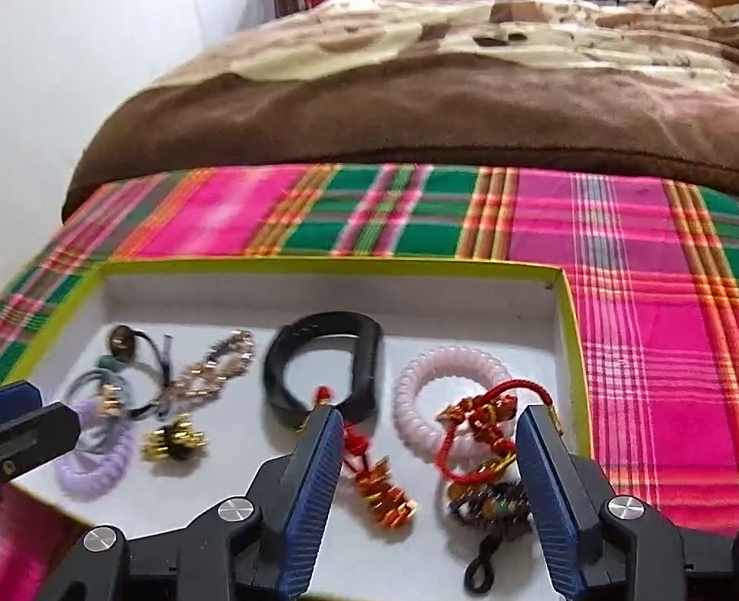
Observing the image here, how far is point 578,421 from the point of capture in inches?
5.93

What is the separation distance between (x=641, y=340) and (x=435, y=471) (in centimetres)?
11.9

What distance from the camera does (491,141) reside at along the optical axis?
59.4 cm

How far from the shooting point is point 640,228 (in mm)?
264

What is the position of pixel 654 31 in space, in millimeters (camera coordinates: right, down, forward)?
(689, -682, 879)

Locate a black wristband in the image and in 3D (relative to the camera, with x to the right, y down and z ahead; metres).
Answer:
(325, 363), at (-0.021, 0.030, 0.222)

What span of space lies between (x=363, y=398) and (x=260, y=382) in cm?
6.1

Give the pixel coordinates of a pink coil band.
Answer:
(448,390)

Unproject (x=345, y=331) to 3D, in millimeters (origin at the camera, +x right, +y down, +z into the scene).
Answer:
(-12, 15, 227)

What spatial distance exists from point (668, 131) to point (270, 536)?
693mm

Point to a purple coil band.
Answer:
(96, 461)

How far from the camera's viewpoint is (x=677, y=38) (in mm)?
796

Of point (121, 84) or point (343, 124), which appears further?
point (121, 84)

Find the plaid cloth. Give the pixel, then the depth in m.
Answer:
(697,361), 0.184 m

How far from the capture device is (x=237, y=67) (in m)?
0.807

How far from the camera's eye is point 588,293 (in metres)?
0.231

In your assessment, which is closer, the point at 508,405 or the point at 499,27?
the point at 508,405

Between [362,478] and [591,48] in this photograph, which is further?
[591,48]

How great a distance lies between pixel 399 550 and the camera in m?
0.151

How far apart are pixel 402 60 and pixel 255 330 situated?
664 mm

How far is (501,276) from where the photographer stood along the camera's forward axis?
212mm
